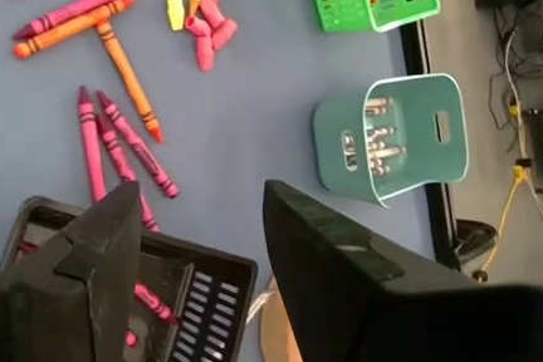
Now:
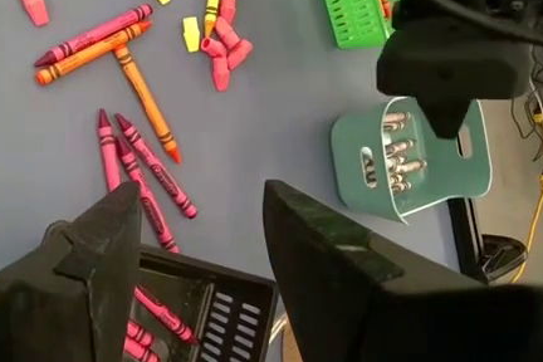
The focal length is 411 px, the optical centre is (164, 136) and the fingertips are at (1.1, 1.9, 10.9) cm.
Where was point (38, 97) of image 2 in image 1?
[15, 72]
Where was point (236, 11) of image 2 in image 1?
out of view
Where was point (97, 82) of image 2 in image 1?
[78, 57]
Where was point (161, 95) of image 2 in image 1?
[143, 73]
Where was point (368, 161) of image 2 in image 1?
[349, 145]
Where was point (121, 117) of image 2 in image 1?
[102, 94]
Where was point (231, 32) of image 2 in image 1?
[216, 11]
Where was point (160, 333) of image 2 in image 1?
[138, 312]
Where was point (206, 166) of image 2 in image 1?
[189, 146]
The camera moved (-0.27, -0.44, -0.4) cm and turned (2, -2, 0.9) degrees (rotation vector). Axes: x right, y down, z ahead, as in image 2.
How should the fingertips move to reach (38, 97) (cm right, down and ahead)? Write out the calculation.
In image 1: (15, 72)
Lens distortion: small
Corrected for the turn = (15, 72) rotated by (-2, 2, -0.9) degrees = (31, 89)
Shift in y = 89 - 97 = -8 px, too small to triangulate
Depth by eye ≈ 25.4 cm
Right of the camera = (x - centre x) × depth / focal length = (38 - 164) × 25.4 / 411 = -7.8 cm
Down from the camera = (y - centre y) × depth / focal length = (97 - 136) × 25.4 / 411 = -2.4 cm
Offset = (right, down, depth) - fingertips = (-7.8, -2.4, 25.4) - (1.1, 1.9, 10.9) = (-8.9, -4.3, 14.5) cm
If I closed now, would that point be between the fingertips? no
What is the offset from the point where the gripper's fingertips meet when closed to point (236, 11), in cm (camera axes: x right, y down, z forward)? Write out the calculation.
In image 1: out of view, so can't triangulate
Depth by eye ≈ 33.3 cm
Right of the camera = (x - centre x) × depth / focal length = (236 - 164) × 33.3 / 411 = 5.8 cm
Down from the camera = (y - centre y) × depth / focal length = (11 - 136) × 33.3 / 411 = -10.1 cm
Offset = (right, down, depth) - fingertips = (5.8, -10.1, 33.3) - (1.1, 1.9, 10.9) = (4.7, -12.0, 22.4) cm
If I closed now, would that point be between the fingertips? no
